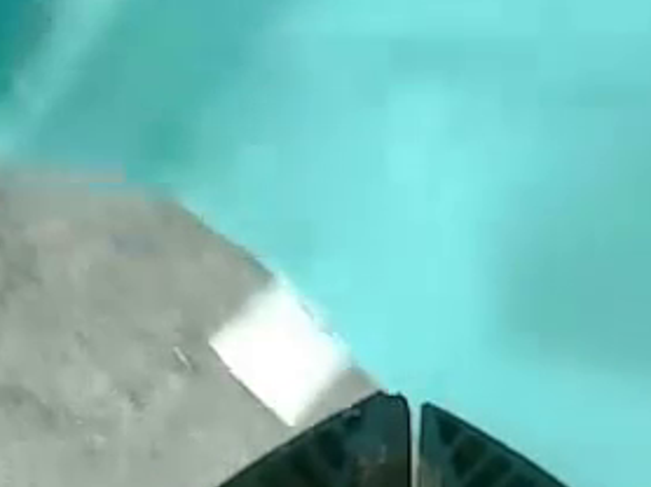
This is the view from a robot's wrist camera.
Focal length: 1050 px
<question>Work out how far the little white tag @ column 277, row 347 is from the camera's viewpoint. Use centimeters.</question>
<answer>18.2 centimeters or so.</answer>
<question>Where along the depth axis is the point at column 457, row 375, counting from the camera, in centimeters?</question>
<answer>Maybe 16.6 centimeters.</answer>
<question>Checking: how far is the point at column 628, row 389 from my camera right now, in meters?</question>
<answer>About 0.162 meters from the camera.</answer>
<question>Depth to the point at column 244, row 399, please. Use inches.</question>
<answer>Roughly 7.5 inches.</answer>
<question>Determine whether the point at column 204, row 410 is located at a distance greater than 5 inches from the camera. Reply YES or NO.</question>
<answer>YES.</answer>
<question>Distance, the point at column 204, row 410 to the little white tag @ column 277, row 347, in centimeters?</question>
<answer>Around 2.1 centimeters.</answer>
